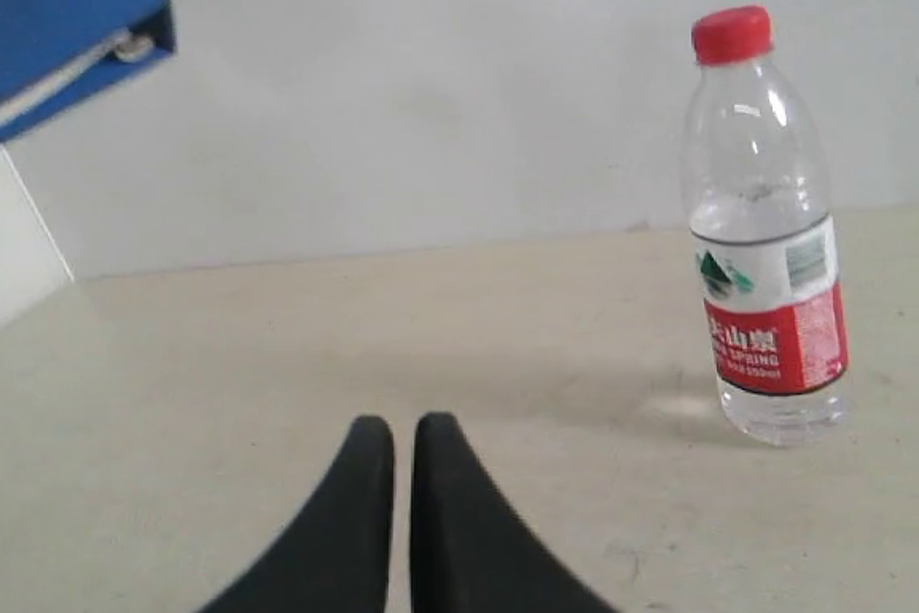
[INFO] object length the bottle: 0.223 m.
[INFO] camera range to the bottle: 0.371 m.
